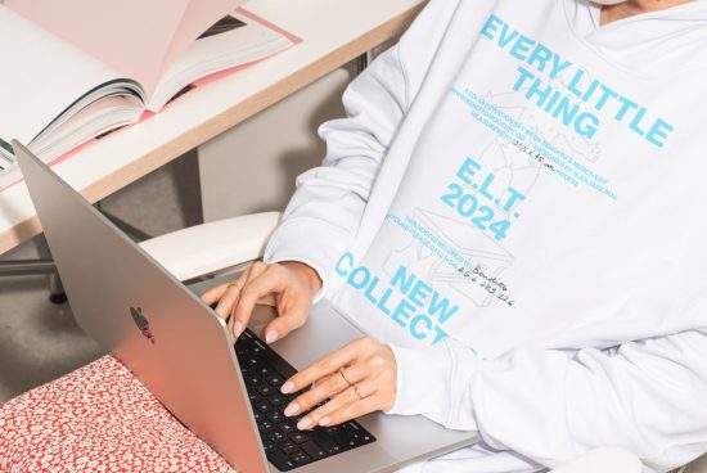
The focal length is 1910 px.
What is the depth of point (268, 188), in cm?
277.5
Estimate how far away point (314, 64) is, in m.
2.330
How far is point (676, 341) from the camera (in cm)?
193.2
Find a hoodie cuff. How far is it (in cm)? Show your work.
Pixel: (307, 247)
Edges: (270, 238), (340, 255)
Span in pixels = sqrt((340 - 270)^2 + (255 - 238)^2) = 72 px
True span: about 8.0 cm
Distance from the camera = focal length * true span / span in pixels = 1910 * 8.0 / 72 = 212.2 cm
